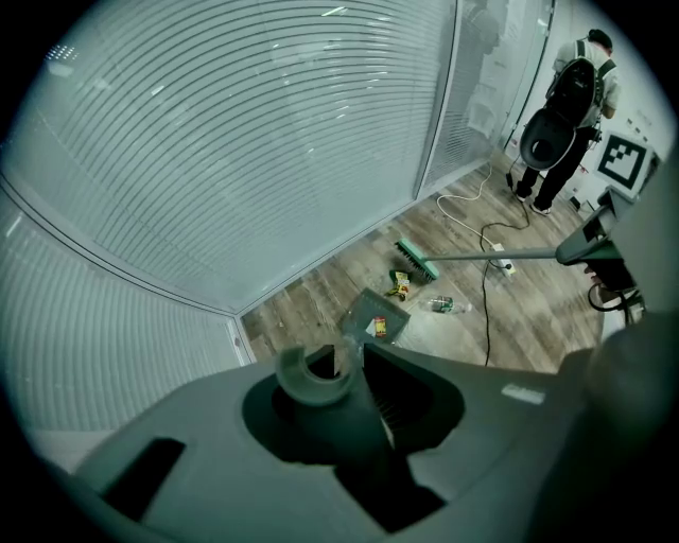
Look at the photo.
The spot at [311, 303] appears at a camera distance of 75.1 cm.
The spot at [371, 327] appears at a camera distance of 67.2 cm.
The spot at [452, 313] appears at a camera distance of 65.3 cm.
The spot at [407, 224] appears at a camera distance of 88.4 cm.
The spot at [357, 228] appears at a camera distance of 84.3 cm.
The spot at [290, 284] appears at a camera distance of 80.5 cm.
